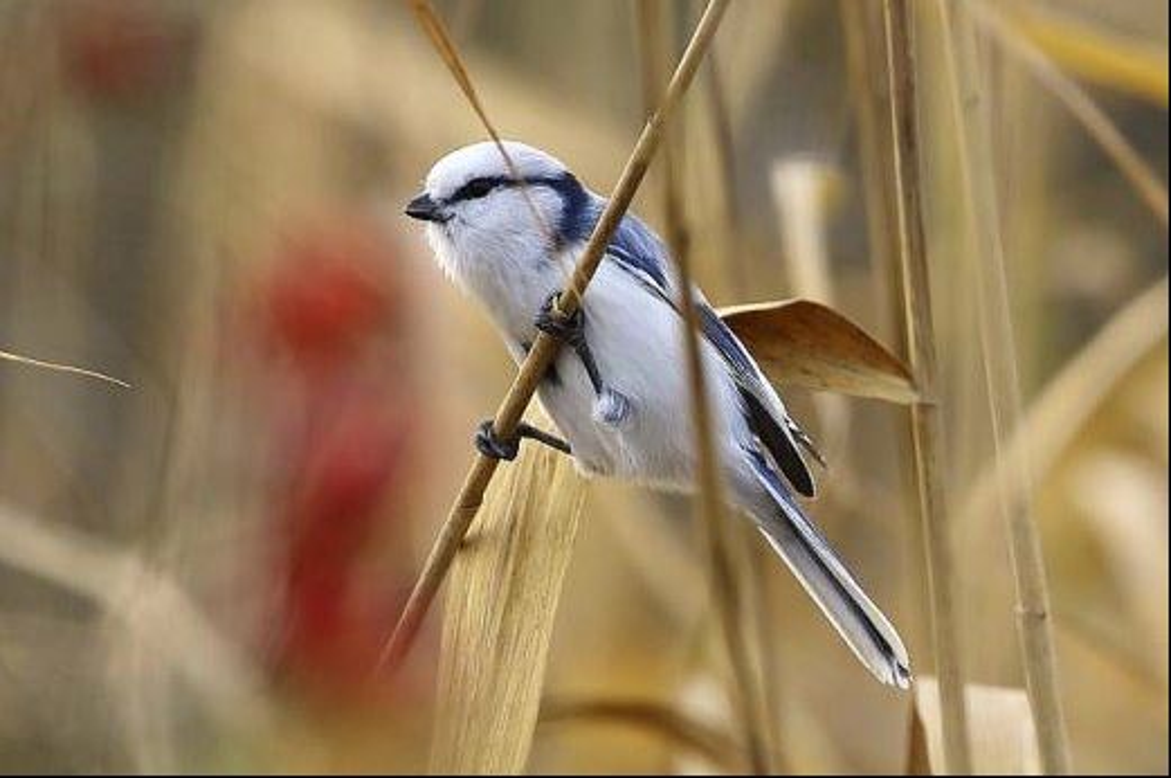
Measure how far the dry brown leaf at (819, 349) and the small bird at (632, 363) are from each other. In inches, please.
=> Best guess: 2.7 inches.
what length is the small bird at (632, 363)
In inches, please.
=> 4.8 inches end to end.
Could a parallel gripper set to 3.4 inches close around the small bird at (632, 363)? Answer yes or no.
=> yes
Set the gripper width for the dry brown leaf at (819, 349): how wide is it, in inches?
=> Around 0.5 inches across.
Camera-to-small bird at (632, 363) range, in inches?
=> It's 21.7 inches away.
